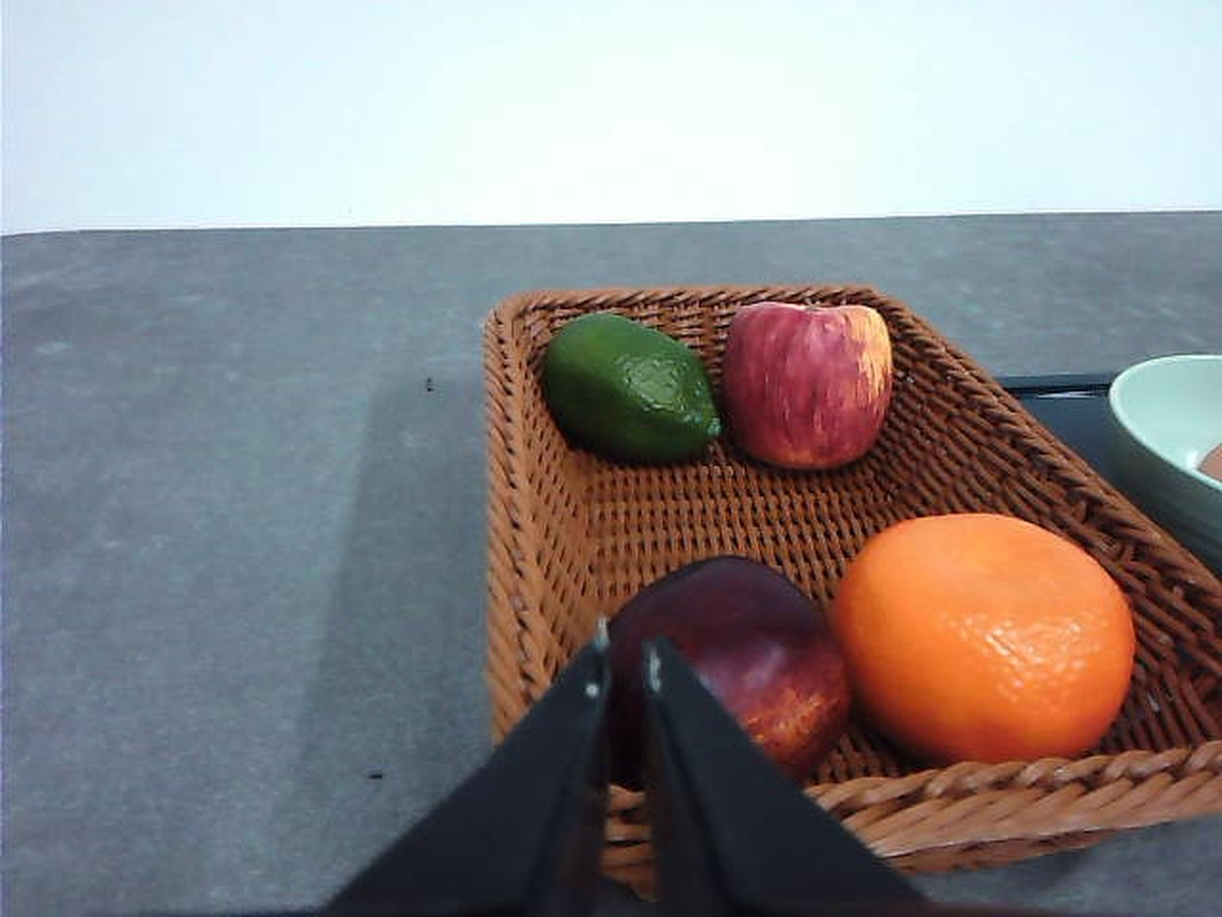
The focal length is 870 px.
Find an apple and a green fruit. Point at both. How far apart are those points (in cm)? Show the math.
Apple: pixel (804, 371), depth: about 33.9 cm
Green fruit: pixel (625, 390), depth: about 35.2 cm
Difference in the image plane: about 7.1 cm
Depth difference = 35.2 - 33.9 = 1.3 cm
Distance = sqrt(difference in the image plane^2 + depth difference^2) = sqrt(7.1^2 + 1.3^2) = 7.2 cm
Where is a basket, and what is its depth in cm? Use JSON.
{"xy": [583, 526], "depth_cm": 33.4}
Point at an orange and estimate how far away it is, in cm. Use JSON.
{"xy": [982, 629], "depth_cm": 21.5}
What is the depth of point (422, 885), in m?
0.07
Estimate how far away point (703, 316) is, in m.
0.42
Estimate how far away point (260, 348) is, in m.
0.49
